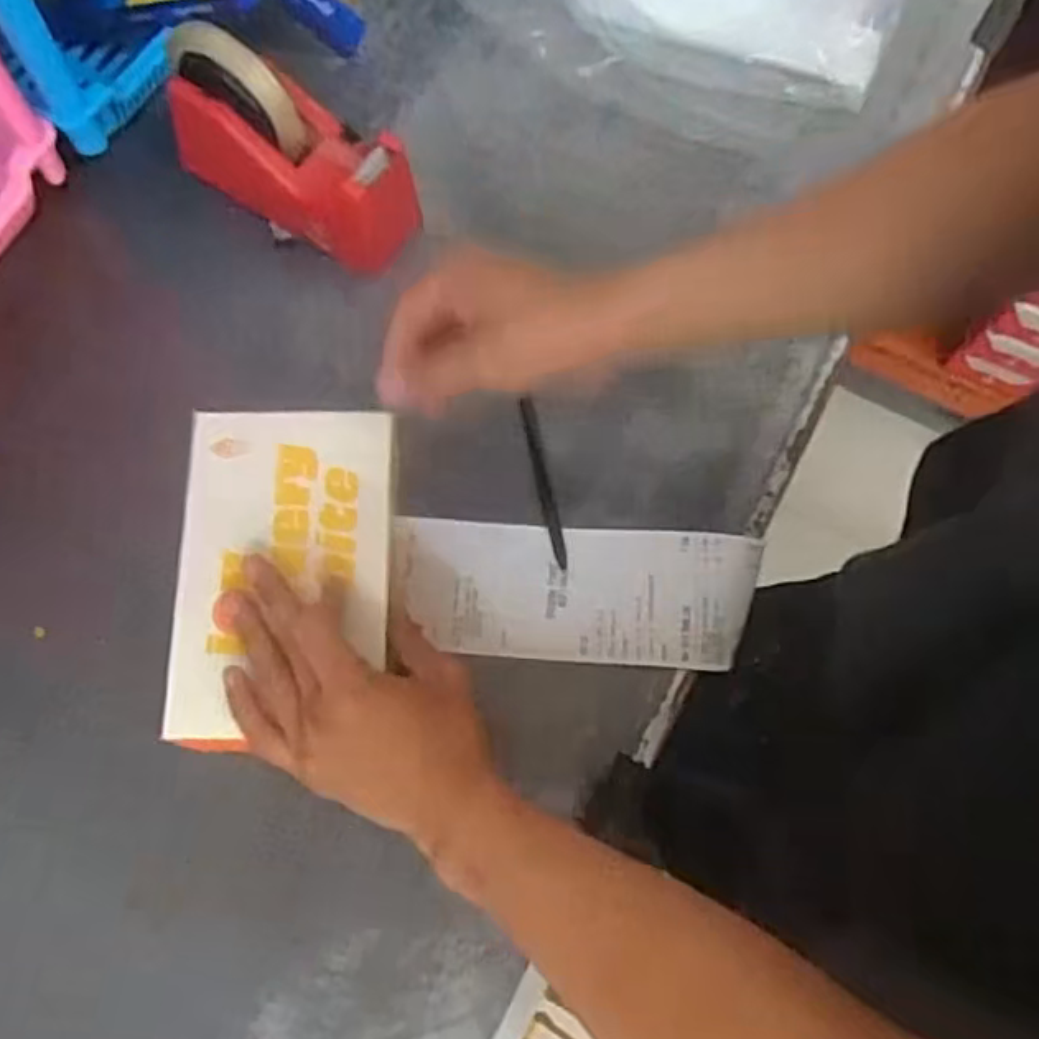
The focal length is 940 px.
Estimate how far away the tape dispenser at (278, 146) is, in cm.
58.6
